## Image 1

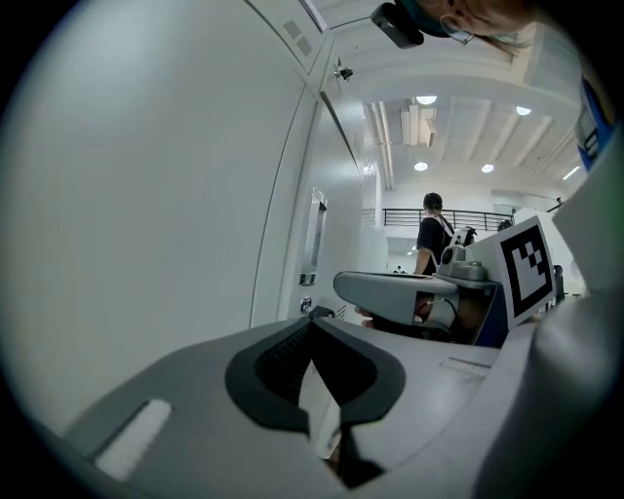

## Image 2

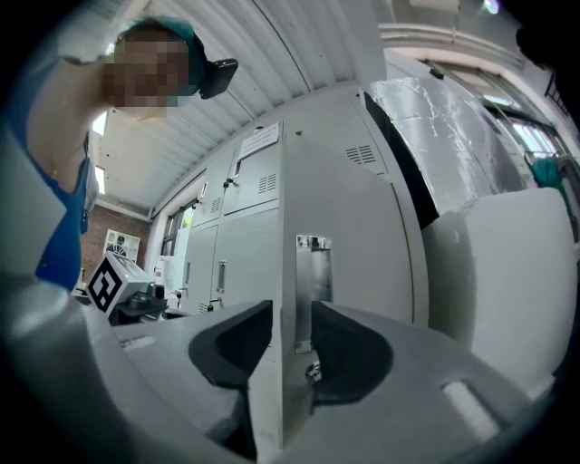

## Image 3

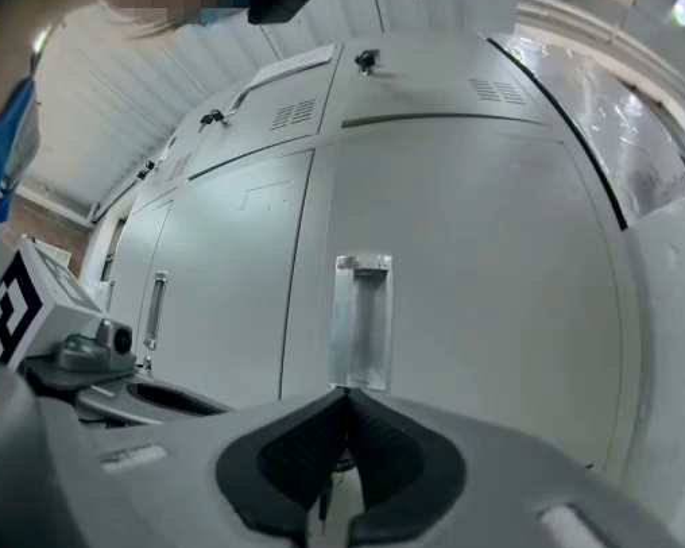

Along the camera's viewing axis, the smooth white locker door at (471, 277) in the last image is 13.2 centimeters out.
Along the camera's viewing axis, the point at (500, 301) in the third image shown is 12.0 centimeters out.
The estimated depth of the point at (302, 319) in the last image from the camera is 16.3 centimeters.
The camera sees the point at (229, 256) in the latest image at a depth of 20.8 centimeters.
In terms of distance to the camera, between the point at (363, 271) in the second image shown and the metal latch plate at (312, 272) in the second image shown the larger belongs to the point at (363, 271) in the second image shown.
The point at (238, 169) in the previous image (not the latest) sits 55.5 centimeters from the camera.
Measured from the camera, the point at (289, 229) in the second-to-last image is 13.0 centimeters away.
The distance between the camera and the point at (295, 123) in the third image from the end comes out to 13.2 centimeters.
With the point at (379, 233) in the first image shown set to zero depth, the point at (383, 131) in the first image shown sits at 302.5 centimeters.
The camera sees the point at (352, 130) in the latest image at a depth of 21.4 centimeters.
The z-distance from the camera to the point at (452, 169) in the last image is 16.2 centimeters.
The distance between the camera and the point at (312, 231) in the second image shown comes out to 13.7 centimeters.
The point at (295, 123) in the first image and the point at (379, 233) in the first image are 37.9 centimeters apart.
